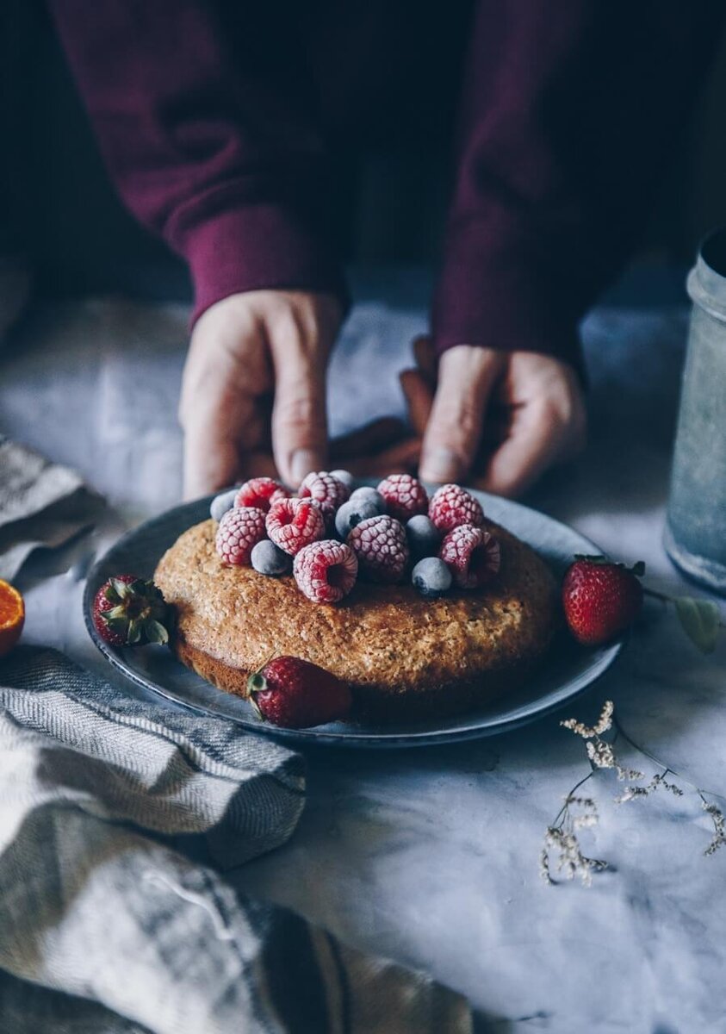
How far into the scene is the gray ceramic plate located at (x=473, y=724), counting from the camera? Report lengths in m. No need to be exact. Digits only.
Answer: 0.64
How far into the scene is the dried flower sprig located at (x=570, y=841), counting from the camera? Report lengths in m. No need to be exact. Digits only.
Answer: 0.61
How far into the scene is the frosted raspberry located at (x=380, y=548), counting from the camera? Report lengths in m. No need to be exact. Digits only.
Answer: 0.68
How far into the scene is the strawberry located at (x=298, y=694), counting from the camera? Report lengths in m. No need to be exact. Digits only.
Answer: 0.63
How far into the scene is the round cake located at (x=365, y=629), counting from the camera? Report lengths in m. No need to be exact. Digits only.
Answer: 0.67
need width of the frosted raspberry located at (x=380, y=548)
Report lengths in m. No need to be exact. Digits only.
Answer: 0.02
